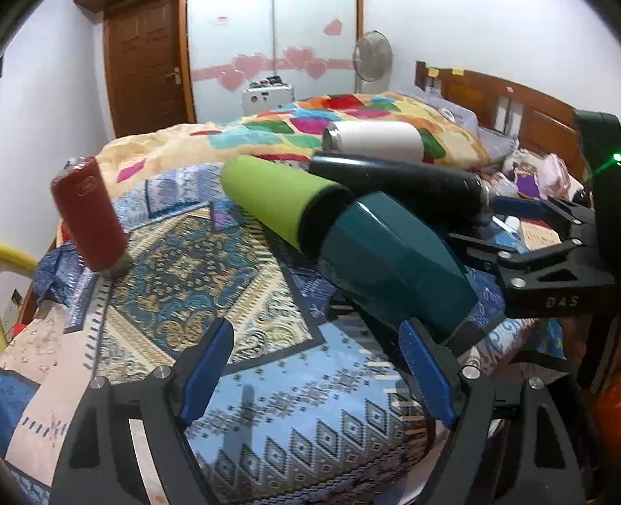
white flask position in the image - (374, 139)
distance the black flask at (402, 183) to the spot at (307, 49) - 2.182 m
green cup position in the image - (275, 204)
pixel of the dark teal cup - (392, 268)
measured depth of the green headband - can't see any green headband
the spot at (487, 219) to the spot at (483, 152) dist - 0.887 m
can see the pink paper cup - no
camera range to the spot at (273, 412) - 0.119 m
